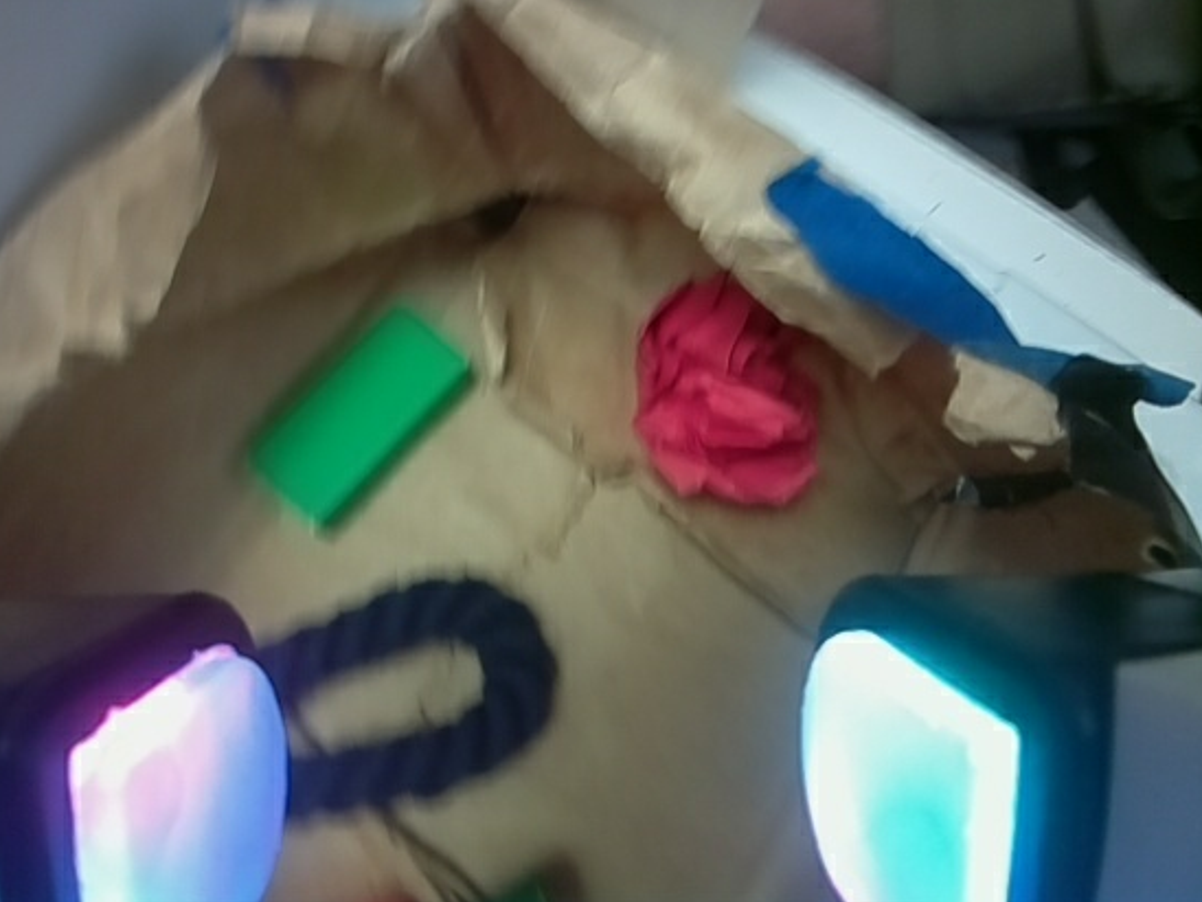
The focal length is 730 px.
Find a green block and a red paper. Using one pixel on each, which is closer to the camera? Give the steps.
Green block: pixel (360, 415), depth ≈ 20.1 cm
Red paper: pixel (731, 393), depth ≈ 17.7 cm
Compare the depths: 17.7 < 20.1
Closer to the camera: red paper
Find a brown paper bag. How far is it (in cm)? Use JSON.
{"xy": [117, 273], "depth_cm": 12.4}
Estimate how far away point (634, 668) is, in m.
0.192
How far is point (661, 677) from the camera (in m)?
0.192
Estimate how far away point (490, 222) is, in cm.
22.5
